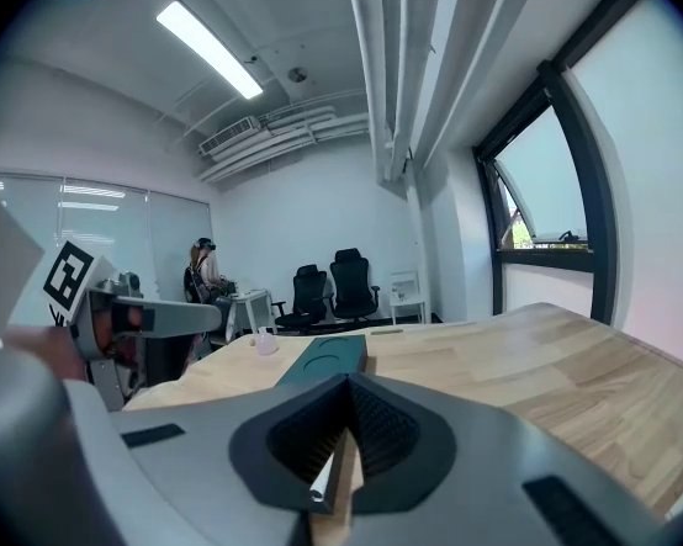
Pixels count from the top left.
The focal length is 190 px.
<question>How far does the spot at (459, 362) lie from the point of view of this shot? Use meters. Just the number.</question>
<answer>0.37</answer>
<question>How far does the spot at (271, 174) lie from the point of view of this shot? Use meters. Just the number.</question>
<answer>2.76</answer>
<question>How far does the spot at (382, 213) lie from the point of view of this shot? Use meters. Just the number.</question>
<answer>2.51</answer>
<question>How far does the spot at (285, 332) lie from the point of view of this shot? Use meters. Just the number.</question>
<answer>2.88</answer>
